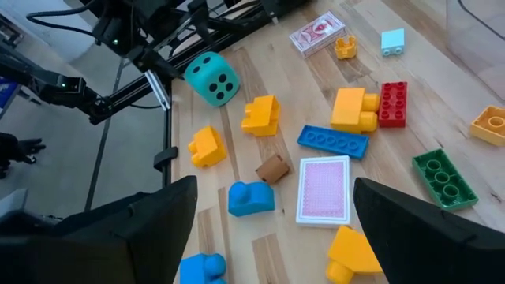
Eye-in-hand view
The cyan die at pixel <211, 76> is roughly 0.106 m across.
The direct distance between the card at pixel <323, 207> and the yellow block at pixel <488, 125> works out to 0.204 m.
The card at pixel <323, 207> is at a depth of 0.319 m.
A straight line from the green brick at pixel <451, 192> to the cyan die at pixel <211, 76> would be 0.405 m long.
